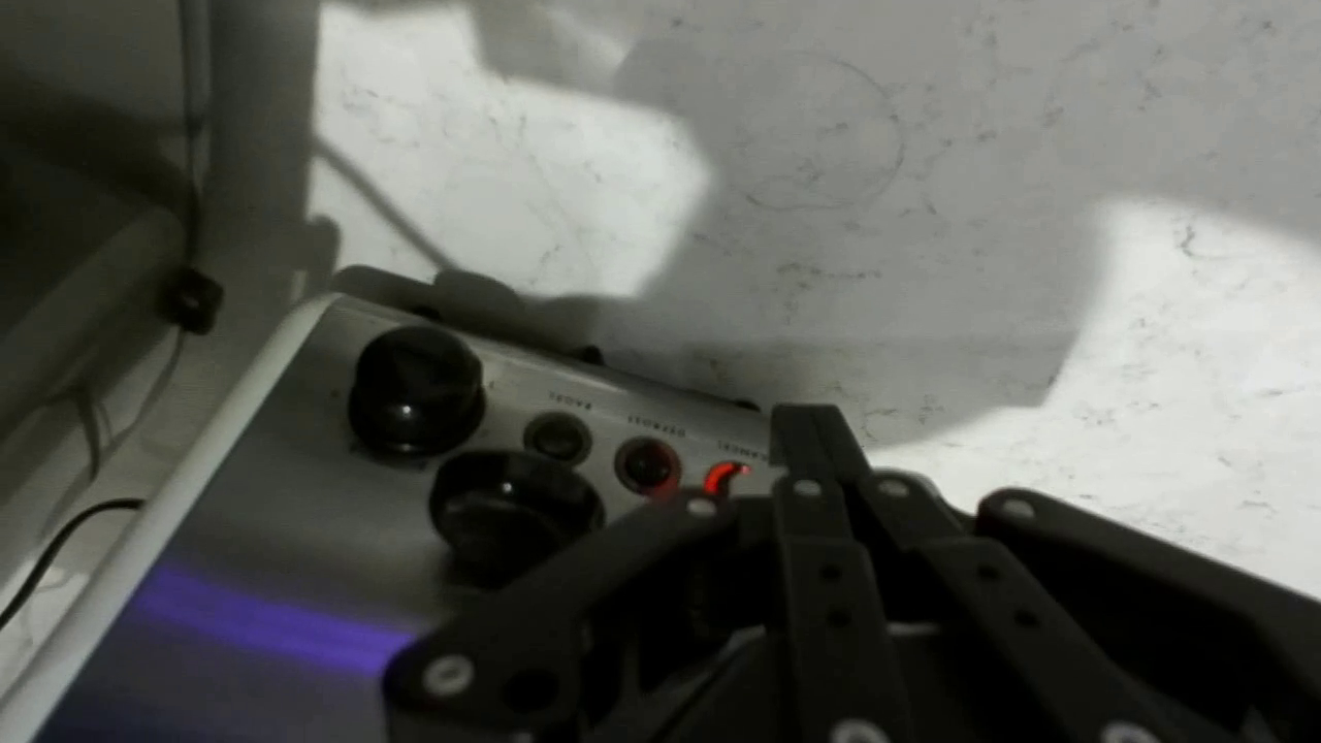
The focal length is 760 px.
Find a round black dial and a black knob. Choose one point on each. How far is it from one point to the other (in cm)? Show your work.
Round black dial: pixel (415, 393), depth ~ 16.2 cm
Black knob: pixel (510, 511), depth ~ 13.9 cm
Gap across the image ~ 3.3 cm
Depth gap = 16.2 - 13.9 = 2.3 cm
Distance = sqrt(gap across the image**2 + depth gap**2) = sqrt(3.3**2 + 2.3**2) = 4.0 cm
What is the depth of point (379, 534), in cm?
15.7
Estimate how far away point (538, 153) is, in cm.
17.8
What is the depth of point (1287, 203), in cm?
15.6
